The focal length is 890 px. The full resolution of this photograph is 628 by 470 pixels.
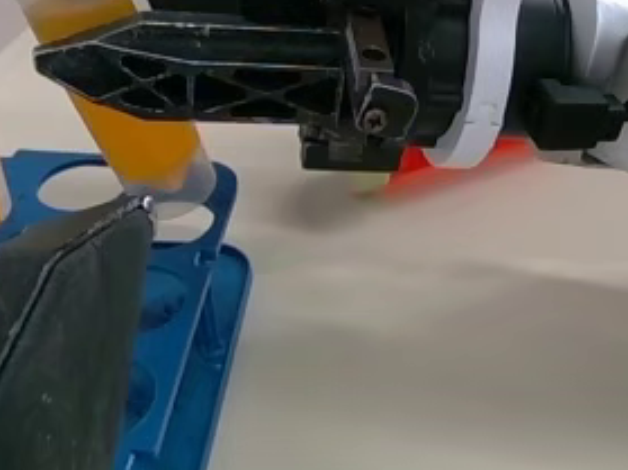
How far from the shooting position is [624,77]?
23.5 centimetres

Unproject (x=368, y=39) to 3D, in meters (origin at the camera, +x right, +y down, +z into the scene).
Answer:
(0.013, -0.049, 0.218)

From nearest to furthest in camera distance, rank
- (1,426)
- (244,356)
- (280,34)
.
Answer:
(1,426) < (280,34) < (244,356)

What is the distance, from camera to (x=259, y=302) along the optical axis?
30.9 cm

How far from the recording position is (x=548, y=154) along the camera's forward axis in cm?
24.9

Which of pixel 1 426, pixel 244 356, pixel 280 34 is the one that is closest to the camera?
pixel 1 426

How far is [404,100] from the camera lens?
21.3 centimetres

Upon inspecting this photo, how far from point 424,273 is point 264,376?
7.1cm

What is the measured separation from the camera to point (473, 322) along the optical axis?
0.969ft

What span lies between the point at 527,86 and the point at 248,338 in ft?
0.403

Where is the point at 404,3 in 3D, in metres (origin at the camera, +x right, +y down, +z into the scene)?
(0.023, -0.058, 0.219)

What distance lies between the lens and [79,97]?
0.238 metres

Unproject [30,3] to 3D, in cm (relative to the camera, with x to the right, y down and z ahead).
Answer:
(-6.7, -5.5, 21.4)

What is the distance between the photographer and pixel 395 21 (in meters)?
0.223

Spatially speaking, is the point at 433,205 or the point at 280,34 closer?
the point at 280,34

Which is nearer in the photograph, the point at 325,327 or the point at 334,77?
the point at 334,77

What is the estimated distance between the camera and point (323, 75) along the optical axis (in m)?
0.221

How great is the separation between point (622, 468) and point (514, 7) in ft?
0.432

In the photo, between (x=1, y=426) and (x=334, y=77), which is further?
(x=334, y=77)

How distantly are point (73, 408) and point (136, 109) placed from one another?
6.23 inches

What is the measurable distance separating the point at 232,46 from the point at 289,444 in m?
0.117

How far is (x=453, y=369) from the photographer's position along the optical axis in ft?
0.919

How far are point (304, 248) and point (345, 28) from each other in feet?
0.407
